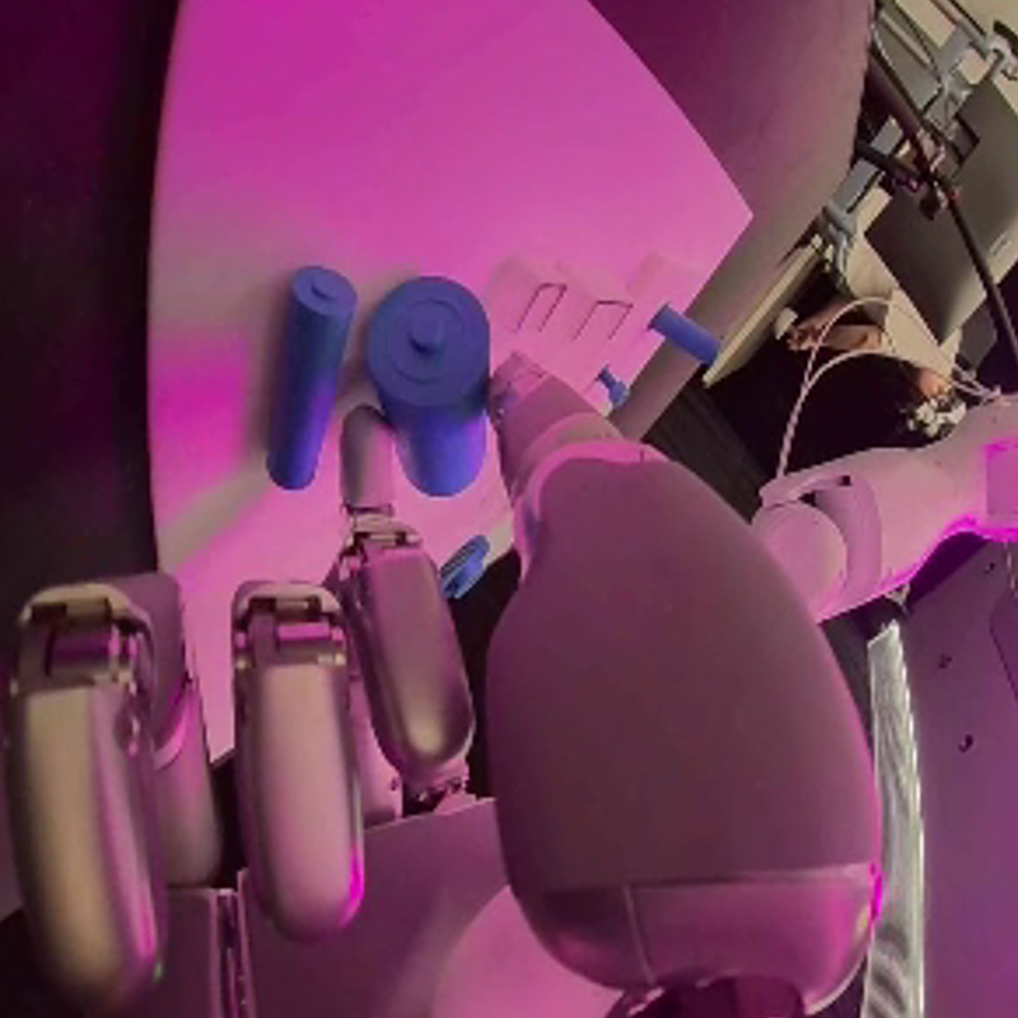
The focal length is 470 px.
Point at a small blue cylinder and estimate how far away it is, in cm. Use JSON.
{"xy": [316, 306], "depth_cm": 8.8}
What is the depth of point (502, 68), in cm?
8.7
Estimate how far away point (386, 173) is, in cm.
9.0
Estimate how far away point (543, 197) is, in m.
0.13
